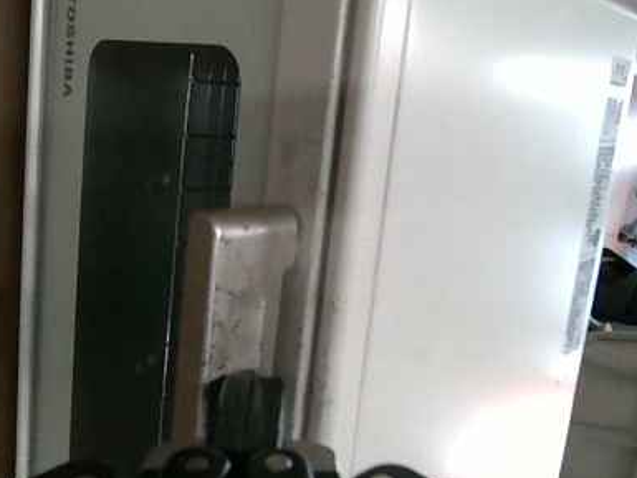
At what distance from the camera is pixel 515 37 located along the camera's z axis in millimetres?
195

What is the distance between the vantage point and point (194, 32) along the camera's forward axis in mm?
192

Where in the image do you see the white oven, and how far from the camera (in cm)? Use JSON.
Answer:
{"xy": [493, 230], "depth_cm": 21.5}

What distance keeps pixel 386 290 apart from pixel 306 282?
0.024 m

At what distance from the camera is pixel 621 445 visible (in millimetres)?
1293

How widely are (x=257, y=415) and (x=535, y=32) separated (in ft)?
0.496

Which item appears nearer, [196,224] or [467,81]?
[196,224]

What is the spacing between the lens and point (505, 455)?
0.892 feet

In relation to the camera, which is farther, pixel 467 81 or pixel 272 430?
pixel 467 81

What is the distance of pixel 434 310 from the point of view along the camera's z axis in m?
0.197

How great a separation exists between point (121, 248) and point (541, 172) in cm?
18.4

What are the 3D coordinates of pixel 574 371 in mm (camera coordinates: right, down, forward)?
(125, 64, 319)

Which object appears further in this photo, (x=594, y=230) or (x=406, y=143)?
(x=594, y=230)

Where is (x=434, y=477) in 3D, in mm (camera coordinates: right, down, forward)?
(39, 80, 224)

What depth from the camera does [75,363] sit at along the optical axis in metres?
0.295

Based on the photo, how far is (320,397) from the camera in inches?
6.67

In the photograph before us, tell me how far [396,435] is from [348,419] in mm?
28

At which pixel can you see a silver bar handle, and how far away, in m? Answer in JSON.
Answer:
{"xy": [235, 280], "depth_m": 0.152}

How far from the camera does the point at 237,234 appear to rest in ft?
0.493
